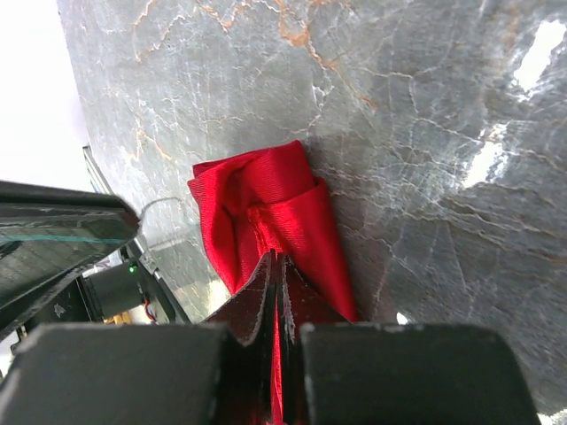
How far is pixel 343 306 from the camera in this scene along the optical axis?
0.415 feet

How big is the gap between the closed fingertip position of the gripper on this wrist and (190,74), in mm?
117

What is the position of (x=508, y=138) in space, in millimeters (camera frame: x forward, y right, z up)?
(76, 50, 16)

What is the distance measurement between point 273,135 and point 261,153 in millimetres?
20

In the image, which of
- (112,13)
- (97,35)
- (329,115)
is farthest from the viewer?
(97,35)

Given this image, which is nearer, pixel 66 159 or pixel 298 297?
pixel 298 297

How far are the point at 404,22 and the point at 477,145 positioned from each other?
3.6cm

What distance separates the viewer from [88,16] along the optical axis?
0.333m

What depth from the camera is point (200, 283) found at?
290 millimetres

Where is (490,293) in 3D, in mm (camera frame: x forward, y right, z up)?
(90, 54, -21)

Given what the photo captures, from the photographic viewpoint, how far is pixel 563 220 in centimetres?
7.2

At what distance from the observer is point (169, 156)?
0.852 ft

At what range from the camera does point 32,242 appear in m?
0.114

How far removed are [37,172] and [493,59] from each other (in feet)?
2.388

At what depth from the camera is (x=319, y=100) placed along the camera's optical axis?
11.9 centimetres

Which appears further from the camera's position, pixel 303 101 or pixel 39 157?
pixel 39 157

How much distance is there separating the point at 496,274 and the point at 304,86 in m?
0.084

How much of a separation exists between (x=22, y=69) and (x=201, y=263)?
0.474m

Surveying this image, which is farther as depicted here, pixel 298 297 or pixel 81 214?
pixel 81 214

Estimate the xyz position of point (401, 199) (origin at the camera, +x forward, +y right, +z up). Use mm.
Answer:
(103, 36, 4)

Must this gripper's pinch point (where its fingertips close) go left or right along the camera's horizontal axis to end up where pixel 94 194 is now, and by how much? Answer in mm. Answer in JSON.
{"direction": "left", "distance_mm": 69}

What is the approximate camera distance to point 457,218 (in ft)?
0.298

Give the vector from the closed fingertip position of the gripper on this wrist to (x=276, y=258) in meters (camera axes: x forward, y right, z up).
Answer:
(-0.009, 0.000, 0.002)

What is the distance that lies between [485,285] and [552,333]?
0.055 feet

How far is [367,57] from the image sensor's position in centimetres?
9.8

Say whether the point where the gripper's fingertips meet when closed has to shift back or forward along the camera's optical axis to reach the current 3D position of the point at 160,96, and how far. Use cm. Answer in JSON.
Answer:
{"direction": "forward", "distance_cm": 8.9}

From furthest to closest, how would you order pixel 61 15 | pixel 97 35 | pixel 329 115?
1. pixel 61 15
2. pixel 97 35
3. pixel 329 115
